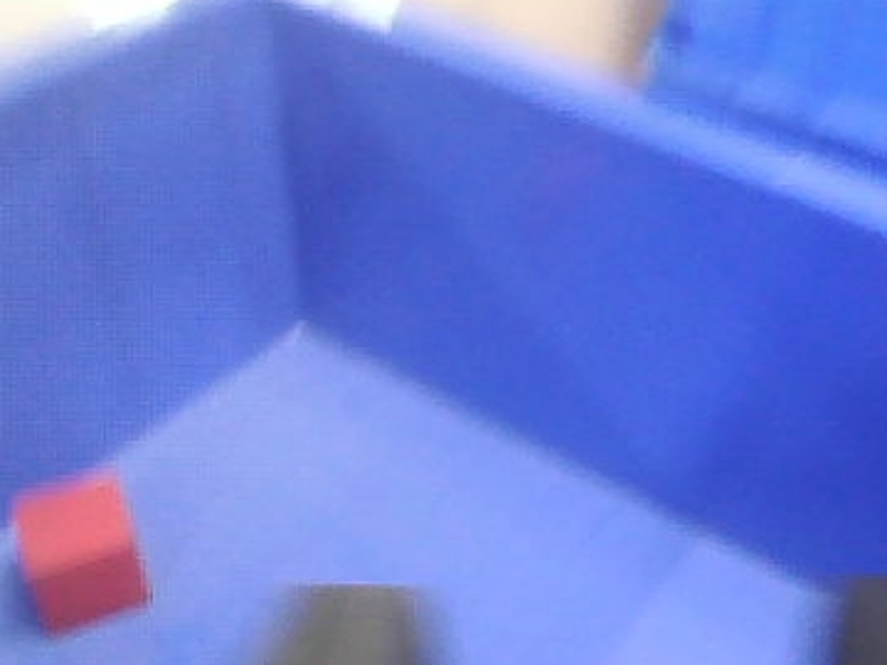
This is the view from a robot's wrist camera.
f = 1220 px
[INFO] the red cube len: 5.0 centimeters
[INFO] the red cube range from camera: 43.5 centimeters
